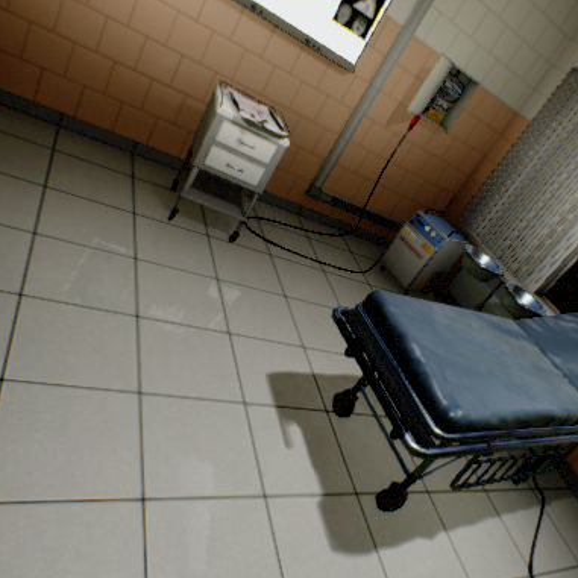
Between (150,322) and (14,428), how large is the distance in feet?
2.79

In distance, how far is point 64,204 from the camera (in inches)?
122

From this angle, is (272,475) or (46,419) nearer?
(46,419)

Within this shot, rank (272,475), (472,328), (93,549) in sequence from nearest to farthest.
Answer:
(93,549), (272,475), (472,328)

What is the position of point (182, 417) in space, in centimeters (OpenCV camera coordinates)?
(-45, 57, 225)

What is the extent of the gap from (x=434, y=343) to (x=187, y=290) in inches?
60.3

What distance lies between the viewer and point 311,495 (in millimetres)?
2228

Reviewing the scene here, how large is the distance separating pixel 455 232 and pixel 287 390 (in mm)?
2344

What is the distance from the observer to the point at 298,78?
3904mm

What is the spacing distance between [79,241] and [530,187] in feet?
11.6

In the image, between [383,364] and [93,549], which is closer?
[93,549]

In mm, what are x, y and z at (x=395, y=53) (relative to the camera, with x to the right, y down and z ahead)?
(885, -1921, 3877)

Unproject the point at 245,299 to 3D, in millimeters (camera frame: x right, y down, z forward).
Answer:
(-257, 68, 3195)

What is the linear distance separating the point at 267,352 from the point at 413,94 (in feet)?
9.03

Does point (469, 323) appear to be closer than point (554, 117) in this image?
Yes

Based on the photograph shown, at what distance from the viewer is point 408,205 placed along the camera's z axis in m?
4.96

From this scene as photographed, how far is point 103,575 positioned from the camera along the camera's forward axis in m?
1.64

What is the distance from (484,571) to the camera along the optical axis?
7.62ft

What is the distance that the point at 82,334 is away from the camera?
2377mm

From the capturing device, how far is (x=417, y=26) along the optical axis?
3.77 metres

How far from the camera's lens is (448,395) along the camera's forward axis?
5.97ft

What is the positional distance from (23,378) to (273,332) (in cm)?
136

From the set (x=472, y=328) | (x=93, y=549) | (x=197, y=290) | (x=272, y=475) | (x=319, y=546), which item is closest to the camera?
(x=93, y=549)
